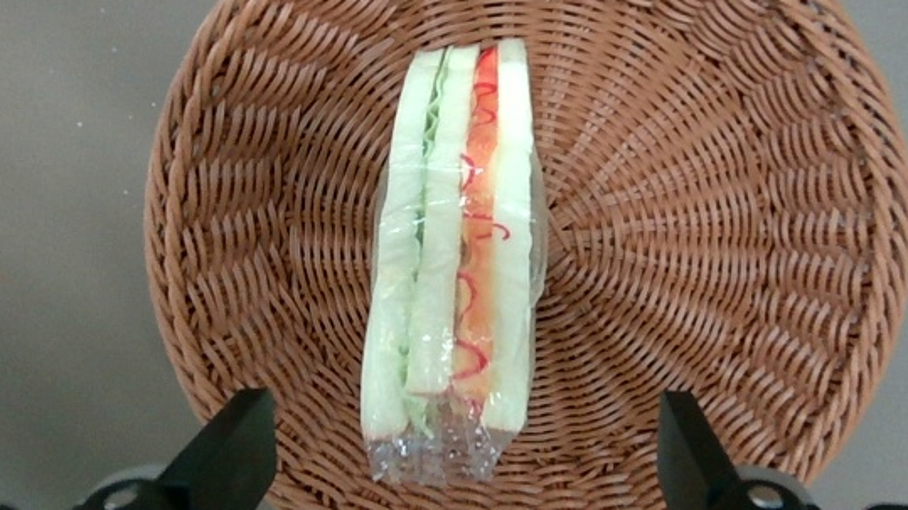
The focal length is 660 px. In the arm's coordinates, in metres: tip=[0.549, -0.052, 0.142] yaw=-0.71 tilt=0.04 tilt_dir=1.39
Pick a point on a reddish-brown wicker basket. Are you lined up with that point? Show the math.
Reddish-brown wicker basket: at (769, 116)
Spot straight below the gripper: (477, 368)
Offset right in the image ≈ 0.115 m
Offset up in the image ≈ 0.067 m
Image right, in the arm's axes = (cos(yaw), sin(yaw)) = (cos(-0.71), sin(-0.71)) = (0.758, -0.652)
Image up, in the arm's axes = (-sin(yaw), cos(yaw)) = (0.652, 0.758)
Move = offset right · image right + offset up · image up = 0.115 · (0.758, -0.652) + 0.067 · (0.652, 0.758) = (0.131, -0.024) m
Target = tip + move = (0.549, -0.052) + (0.131, -0.024) = (0.680, -0.076) m
Distance to move = √(0.131² + (-0.024)²) = 0.133 m
Lined up (within 0.02 m)? 0.133 ≥ 0.02, so no
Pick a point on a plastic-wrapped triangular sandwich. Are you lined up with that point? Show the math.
Plastic-wrapped triangular sandwich: at (452, 253)
Spot straight below the gripper: (477, 368)
Offset right in the image ≈ -0.009 m
Offset up in the image ≈ 0.028 m
Image right, in the arm's axes = (cos(yaw), sin(yaw)) = (cos(-0.71), sin(-0.71)) = (0.758, -0.652)
Image up, in the arm's axes = (-sin(yaw), cos(yaw)) = (0.652, 0.758)
Move = offset right · image right + offset up · image up = -0.009 · (0.758, -0.652) + 0.028 · (0.652, 0.758) = (0.011, 0.027) m
Target = tip + move = (0.549, -0.052) + (0.011, 0.027) = (0.560, -0.025) m
Distance to move = √(0.011² + 0.027²) = 0.029 m
Lined up (within 0.02 m)? 0.029 ≥ 0.02, so no
